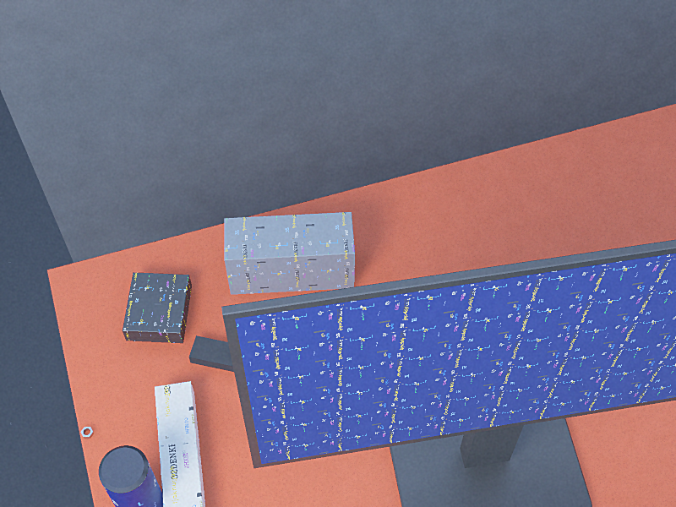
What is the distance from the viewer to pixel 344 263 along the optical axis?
1.286m

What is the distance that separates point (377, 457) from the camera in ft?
3.991

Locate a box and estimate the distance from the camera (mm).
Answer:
[289, 253], 1268 mm

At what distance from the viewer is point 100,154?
1.662 meters

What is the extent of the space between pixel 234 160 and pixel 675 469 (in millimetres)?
929

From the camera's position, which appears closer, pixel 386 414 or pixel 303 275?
pixel 386 414

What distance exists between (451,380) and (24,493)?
4.388 ft

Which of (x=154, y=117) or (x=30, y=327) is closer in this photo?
(x=154, y=117)

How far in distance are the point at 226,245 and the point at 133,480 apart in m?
0.336

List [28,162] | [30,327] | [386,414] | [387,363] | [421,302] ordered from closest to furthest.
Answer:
[421,302]
[387,363]
[386,414]
[30,327]
[28,162]

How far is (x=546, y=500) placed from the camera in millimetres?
1178

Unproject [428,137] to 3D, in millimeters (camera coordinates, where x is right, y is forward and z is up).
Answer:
(173, 1915, 221)

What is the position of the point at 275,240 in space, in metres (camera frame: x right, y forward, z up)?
(-0.079, 1.278, 0.017)

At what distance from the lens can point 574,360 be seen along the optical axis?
3.145ft

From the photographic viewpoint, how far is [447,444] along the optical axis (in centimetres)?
121.5

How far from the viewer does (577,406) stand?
106.3 centimetres

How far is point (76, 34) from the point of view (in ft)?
4.713

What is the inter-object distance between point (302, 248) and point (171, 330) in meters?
0.196
